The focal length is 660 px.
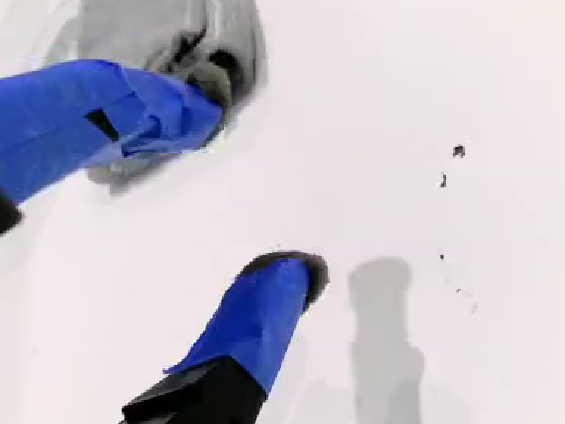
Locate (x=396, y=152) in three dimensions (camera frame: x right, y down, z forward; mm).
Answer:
(33, -17, 188)

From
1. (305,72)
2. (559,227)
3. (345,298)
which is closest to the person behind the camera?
(559,227)

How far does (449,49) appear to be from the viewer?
185 mm

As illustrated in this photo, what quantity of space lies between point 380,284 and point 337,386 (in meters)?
0.03

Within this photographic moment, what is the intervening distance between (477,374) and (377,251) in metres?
0.05

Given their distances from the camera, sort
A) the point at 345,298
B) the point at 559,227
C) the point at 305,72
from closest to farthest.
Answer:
the point at 559,227
the point at 345,298
the point at 305,72

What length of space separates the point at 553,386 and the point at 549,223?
0.04m

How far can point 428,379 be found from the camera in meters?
0.15

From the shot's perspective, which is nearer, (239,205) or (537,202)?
(537,202)

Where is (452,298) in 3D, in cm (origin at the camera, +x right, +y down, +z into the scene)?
(4.1, 2.1, 15.6)

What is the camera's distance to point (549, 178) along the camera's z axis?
14.7 centimetres

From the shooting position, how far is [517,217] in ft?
0.49

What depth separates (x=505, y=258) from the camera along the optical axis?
14.9cm

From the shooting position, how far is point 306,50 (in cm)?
23.6

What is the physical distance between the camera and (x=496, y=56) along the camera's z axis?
172 mm

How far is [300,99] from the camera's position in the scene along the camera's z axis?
22.9 cm

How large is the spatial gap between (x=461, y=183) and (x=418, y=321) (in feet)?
0.12

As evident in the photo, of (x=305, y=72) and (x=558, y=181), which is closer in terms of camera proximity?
(x=558, y=181)

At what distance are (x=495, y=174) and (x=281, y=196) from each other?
7.8 centimetres

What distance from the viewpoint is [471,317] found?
0.15 m

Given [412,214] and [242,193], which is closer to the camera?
[412,214]

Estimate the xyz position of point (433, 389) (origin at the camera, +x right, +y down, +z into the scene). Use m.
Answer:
(0.035, 0.041, 0.151)

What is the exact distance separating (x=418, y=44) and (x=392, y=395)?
102 mm
